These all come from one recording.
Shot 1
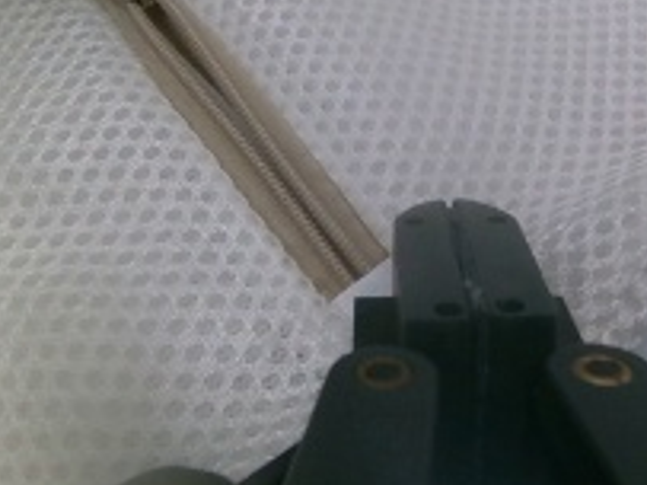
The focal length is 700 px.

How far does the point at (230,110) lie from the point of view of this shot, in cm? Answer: 11.7
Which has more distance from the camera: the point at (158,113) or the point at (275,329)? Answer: point at (158,113)
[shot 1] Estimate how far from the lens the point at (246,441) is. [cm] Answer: 8.4
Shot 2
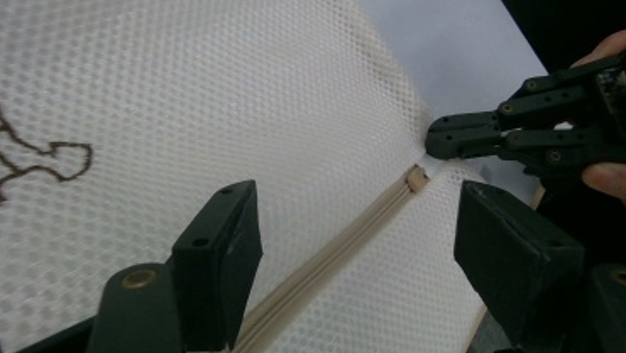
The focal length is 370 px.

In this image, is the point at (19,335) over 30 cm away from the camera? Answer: No.
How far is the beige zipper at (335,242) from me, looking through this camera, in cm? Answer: 17.3
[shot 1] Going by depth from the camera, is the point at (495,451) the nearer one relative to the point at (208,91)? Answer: Yes.
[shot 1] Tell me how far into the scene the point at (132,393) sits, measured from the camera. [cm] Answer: 8.9
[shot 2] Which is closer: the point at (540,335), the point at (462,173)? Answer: point at (540,335)
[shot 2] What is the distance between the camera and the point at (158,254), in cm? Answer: 13.4
